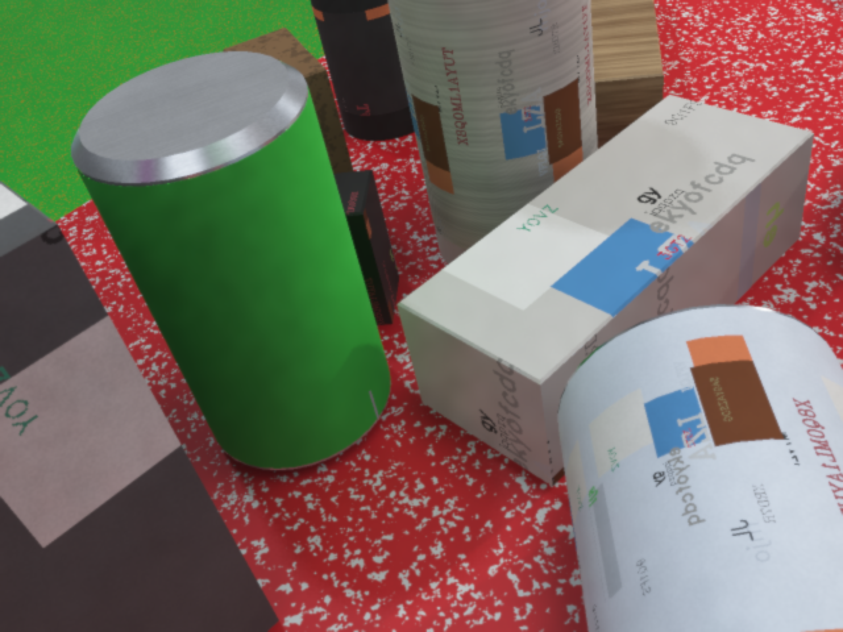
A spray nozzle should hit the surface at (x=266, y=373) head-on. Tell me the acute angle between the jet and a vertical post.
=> 90°
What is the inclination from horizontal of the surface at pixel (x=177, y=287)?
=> 90°
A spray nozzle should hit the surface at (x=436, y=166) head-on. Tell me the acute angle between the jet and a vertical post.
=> 90°
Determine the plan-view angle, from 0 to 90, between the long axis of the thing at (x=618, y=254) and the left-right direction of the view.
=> 44°
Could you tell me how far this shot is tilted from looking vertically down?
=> 49°
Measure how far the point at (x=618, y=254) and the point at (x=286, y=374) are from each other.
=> 10.9 cm
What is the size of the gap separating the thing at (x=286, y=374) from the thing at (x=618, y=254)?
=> 1.1 cm
